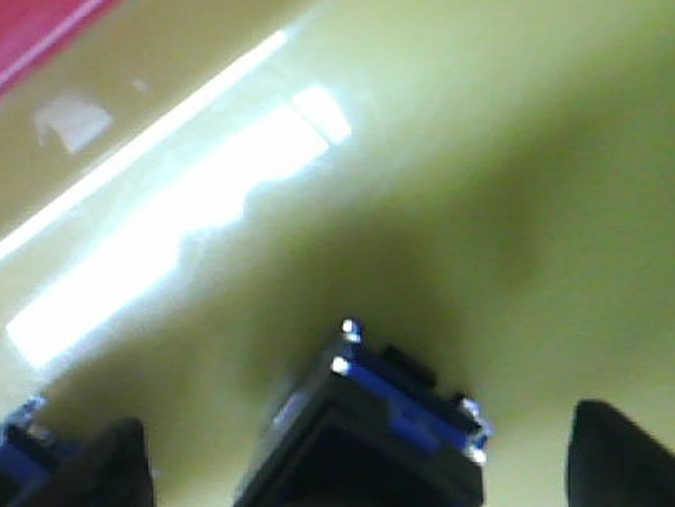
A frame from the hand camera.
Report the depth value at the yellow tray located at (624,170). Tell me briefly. The yellow tray located at (624,170) appears at a camera distance of 141 mm.
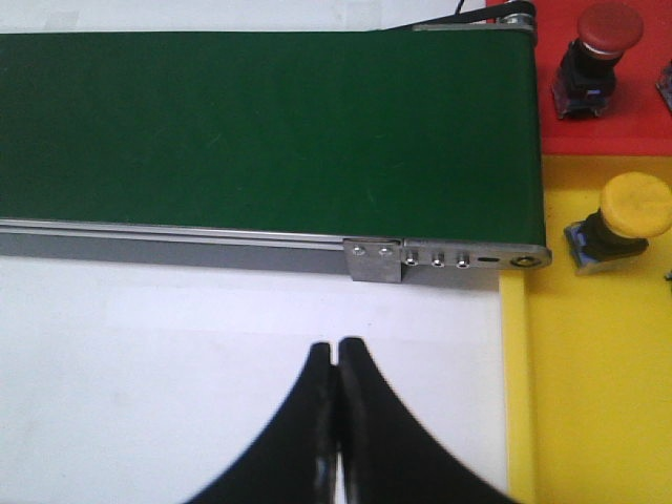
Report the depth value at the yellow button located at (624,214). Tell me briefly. The yellow button located at (624,214) appears at a camera distance of 274 mm.
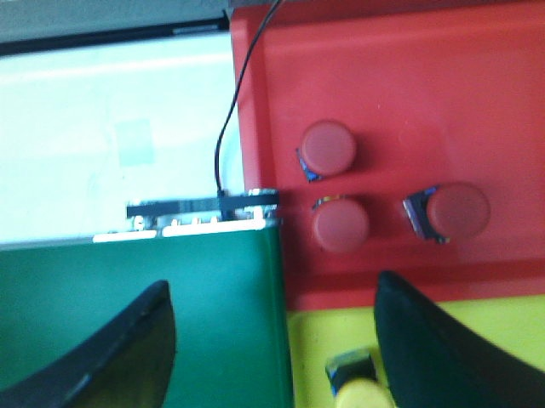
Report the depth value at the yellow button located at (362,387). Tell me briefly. The yellow button located at (362,387) appears at a camera distance of 267 mm.
